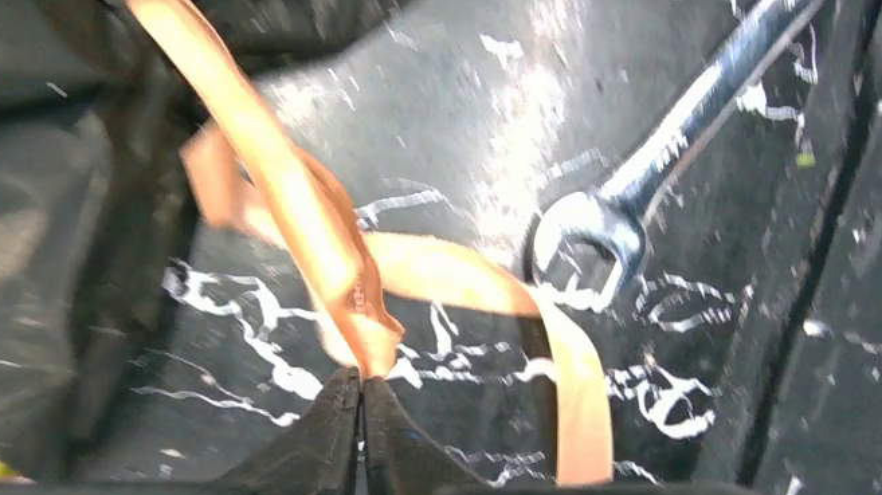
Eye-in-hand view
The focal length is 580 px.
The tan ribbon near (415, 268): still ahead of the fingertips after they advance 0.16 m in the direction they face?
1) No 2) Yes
1) No
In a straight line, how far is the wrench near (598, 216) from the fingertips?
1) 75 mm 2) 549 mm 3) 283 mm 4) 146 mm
4) 146 mm
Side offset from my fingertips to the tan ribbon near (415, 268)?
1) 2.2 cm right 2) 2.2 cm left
1) 2.2 cm right
